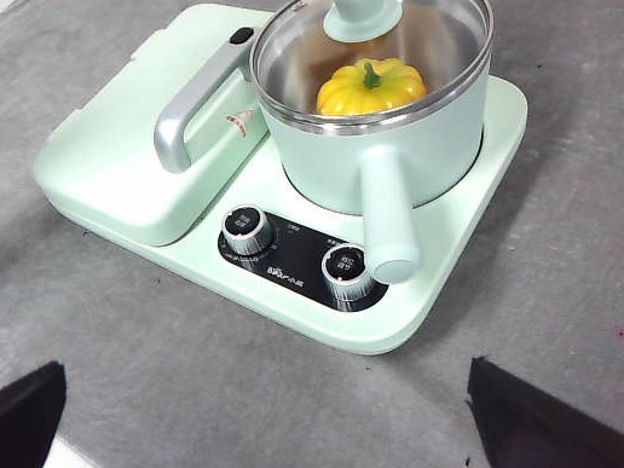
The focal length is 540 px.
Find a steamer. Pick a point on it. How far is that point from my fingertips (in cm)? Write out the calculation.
Where the fingertips would meet: at (270, 378), depth ≈ 12.3 cm
Steamer: at (390, 154), depth ≈ 33.4 cm
Forward = object depth - fingertip depth = 33.4 - 12.3 = 21.1 cm
Right of the fingertips ≈ 7.5 cm
Down from the fingertips ≈ -8.7 cm
Distance = √(forward² + right² + down²) = √(21.1² + 7.5² + (-8.7)²) = 24.0 cm
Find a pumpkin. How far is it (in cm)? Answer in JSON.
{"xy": [371, 86], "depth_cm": 38.5}
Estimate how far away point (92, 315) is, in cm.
47.3
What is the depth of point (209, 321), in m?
0.438
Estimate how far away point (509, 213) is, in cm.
42.6
